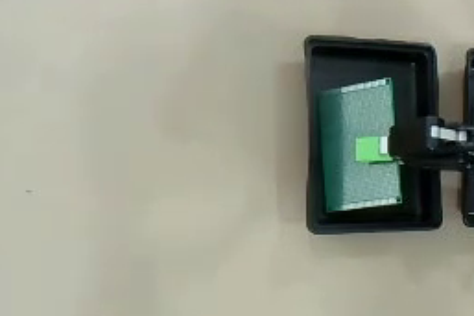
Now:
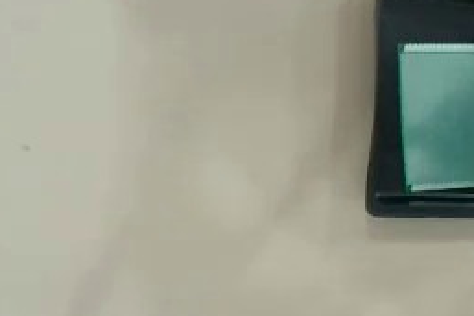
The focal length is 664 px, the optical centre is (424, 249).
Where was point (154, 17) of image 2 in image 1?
[128, 84]
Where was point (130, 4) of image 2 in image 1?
[108, 74]
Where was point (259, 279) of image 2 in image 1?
[223, 295]
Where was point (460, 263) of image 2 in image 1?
[389, 274]
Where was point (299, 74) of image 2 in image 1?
[247, 125]
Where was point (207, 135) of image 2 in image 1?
[175, 177]
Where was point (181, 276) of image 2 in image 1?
[159, 294]
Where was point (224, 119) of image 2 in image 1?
[188, 164]
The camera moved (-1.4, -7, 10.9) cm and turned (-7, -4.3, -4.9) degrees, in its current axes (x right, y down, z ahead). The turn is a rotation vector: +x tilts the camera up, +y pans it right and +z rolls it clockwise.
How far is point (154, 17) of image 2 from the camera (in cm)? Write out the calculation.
Match in image 1: (128, 84)
Lens distortion: too large to triangulate
Depth by eye ≈ 44.9 cm
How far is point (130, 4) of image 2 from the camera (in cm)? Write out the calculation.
Match in image 1: (108, 74)
Lens distortion: too large to triangulate
Depth by eye ≈ 44.0 cm
